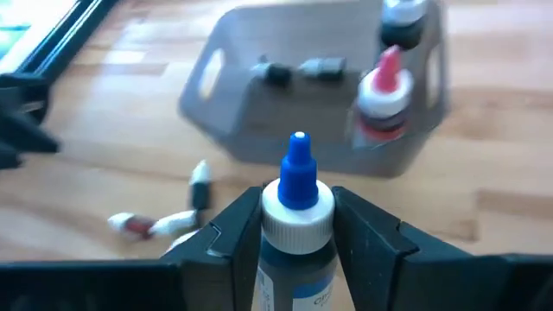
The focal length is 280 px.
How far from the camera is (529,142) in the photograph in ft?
0.752

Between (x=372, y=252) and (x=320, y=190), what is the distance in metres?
0.034

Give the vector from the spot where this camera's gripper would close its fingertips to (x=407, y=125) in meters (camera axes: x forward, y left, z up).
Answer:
(0.080, -0.078, 0.038)

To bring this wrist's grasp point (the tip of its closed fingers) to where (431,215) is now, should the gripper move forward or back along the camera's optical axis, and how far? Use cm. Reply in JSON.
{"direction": "forward", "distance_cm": 11.4}

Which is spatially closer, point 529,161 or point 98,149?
point 529,161

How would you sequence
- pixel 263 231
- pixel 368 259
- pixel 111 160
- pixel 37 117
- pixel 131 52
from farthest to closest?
pixel 131 52
pixel 111 160
pixel 37 117
pixel 263 231
pixel 368 259

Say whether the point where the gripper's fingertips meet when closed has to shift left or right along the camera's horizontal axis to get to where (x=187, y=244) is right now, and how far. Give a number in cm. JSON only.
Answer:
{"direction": "left", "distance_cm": 3.1}

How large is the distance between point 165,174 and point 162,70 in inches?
6.96

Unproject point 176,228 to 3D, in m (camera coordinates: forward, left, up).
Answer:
(0.265, 0.094, -0.070)

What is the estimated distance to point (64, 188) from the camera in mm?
341

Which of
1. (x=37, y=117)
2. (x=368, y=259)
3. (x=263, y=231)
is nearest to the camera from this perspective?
(x=368, y=259)

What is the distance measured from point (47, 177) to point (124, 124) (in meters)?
0.117

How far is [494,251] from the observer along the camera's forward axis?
20.1 cm

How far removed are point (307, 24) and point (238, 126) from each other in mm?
129

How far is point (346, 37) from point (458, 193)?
184mm

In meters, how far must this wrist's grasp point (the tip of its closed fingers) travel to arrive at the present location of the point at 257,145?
0.194

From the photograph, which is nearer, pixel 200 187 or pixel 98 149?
pixel 200 187

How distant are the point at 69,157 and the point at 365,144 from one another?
1.226 ft

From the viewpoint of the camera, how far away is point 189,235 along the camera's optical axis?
0.858 ft

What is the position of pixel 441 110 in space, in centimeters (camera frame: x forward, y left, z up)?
(26.2, -15.5, 4.2)

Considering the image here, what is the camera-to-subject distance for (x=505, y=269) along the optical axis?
0.035 m

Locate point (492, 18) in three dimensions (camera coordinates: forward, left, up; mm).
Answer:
(298, -232, 146)

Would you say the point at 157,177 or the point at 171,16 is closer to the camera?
the point at 157,177

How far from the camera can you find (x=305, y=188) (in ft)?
0.299

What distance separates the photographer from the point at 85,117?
39.9 centimetres

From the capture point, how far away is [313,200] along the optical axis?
9.4 centimetres

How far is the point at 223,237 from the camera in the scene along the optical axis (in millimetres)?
67
